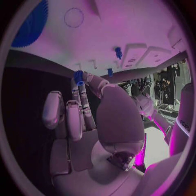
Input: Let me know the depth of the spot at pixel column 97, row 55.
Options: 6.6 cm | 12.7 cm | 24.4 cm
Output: 12.7 cm
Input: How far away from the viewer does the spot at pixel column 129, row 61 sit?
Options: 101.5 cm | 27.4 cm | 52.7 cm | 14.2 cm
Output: 14.2 cm
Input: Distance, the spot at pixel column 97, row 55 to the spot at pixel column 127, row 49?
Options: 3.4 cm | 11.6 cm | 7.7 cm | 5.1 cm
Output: 7.7 cm
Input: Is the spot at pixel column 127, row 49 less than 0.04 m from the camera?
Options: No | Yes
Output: No
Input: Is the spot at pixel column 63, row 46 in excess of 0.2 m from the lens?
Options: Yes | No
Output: No
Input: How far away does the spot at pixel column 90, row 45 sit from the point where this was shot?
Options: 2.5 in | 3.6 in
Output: 3.6 in
